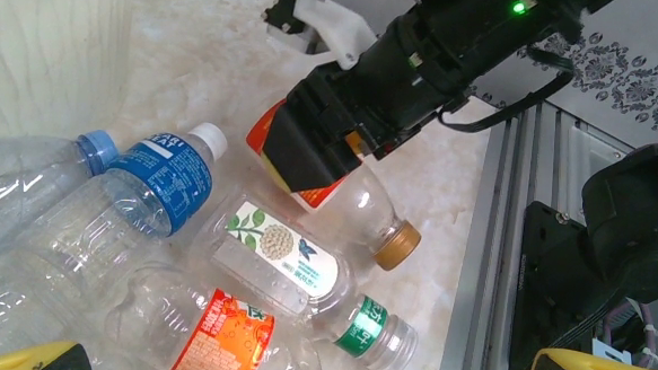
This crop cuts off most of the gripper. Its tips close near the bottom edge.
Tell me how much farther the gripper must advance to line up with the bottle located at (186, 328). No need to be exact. 12cm
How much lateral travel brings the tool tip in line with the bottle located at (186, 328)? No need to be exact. 7cm left
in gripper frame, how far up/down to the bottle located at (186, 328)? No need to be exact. 10cm down
